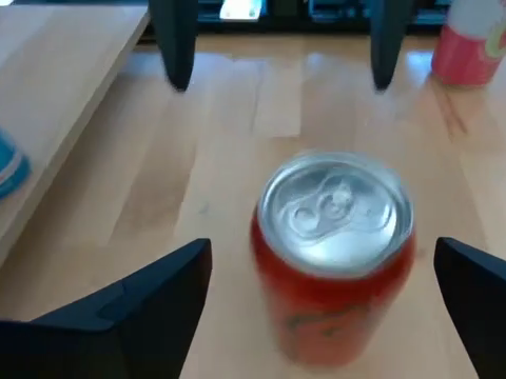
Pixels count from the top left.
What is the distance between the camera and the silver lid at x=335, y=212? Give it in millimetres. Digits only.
125

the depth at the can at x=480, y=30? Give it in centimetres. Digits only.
30.8

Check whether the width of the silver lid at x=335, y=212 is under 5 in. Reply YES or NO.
YES.

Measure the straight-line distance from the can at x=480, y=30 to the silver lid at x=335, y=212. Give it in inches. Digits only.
11.4

